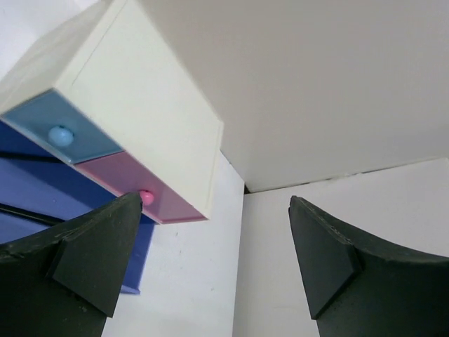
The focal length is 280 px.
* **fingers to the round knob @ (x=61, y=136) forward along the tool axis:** 9.2cm
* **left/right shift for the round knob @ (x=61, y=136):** left 13.7cm
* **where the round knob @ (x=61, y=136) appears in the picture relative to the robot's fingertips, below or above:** above
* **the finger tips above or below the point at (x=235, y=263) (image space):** above
